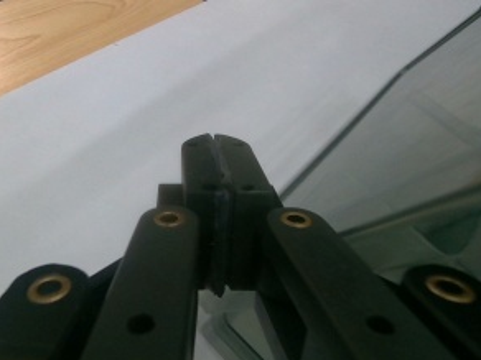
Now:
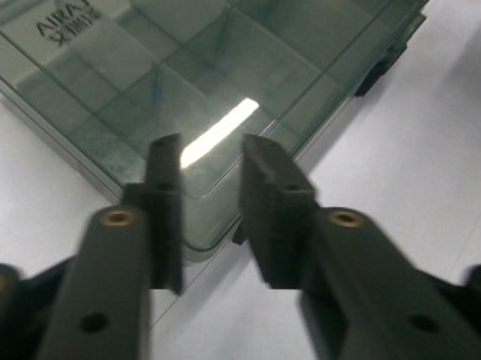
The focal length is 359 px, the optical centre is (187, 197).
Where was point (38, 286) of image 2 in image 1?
on the gripper
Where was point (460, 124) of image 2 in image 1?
out of view
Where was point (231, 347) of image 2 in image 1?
out of view
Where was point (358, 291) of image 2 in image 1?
on the gripper
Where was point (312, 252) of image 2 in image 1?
on the gripper
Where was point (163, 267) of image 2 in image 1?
on the gripper
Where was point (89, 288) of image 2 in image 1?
on the gripper
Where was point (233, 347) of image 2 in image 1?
out of view
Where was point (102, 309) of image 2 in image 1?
on the gripper
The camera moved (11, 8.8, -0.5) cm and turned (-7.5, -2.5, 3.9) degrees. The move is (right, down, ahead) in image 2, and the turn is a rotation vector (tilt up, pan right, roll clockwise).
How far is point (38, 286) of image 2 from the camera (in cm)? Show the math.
Match in image 1: it moves with the camera, so can't triangulate
Estimated depth ~ 6.8 cm
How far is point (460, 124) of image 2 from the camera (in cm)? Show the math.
Match in image 1: out of view, so can't triangulate
Estimated depth ~ 21.2 cm
